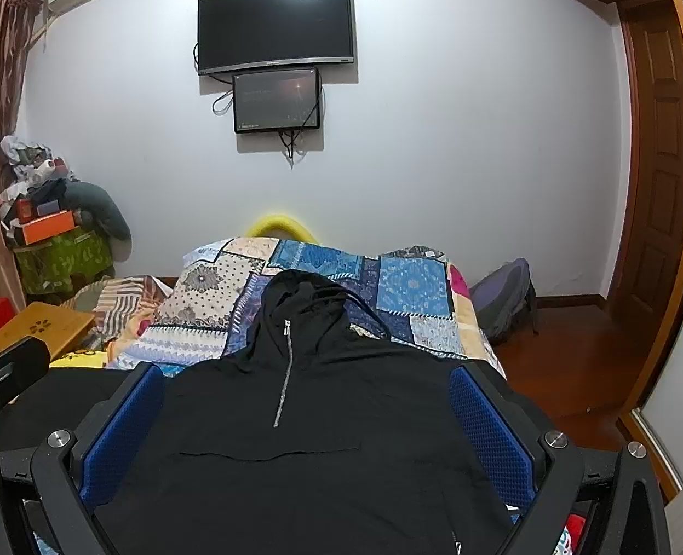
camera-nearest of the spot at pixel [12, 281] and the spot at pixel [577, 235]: The spot at pixel [12, 281]
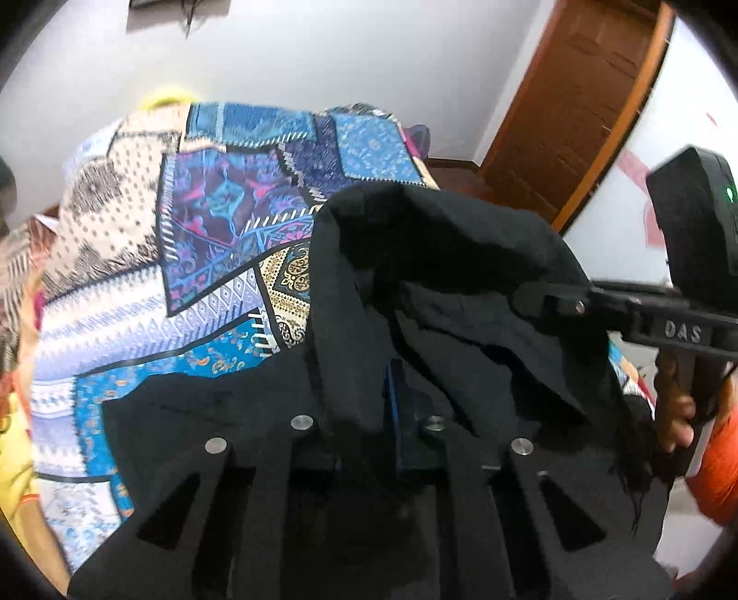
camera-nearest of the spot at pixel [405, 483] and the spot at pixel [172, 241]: The spot at pixel [405, 483]
